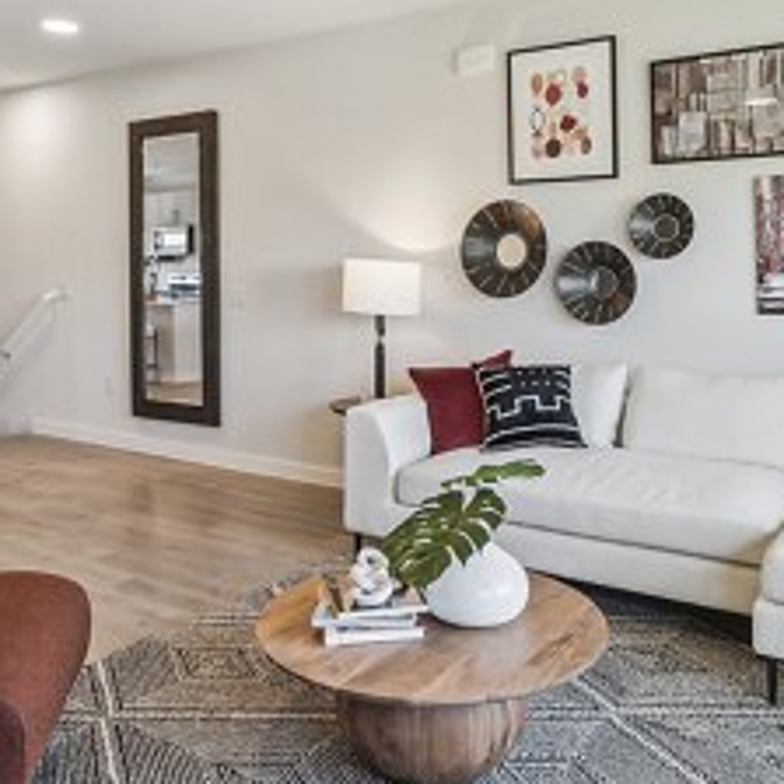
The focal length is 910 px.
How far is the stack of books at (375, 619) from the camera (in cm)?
214.6
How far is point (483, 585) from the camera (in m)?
2.172
